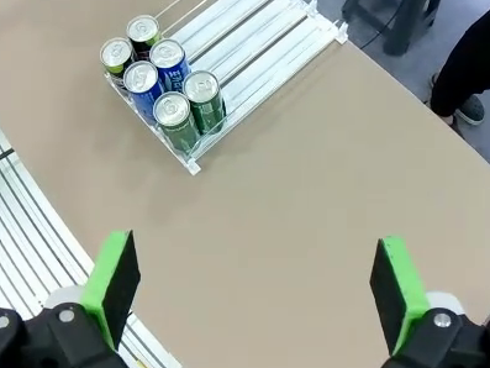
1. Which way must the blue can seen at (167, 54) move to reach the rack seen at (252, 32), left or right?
right
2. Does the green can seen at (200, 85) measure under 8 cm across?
yes
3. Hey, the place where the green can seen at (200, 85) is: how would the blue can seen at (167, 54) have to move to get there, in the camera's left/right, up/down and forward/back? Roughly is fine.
right: 5 cm; down: 5 cm; back: 2 cm
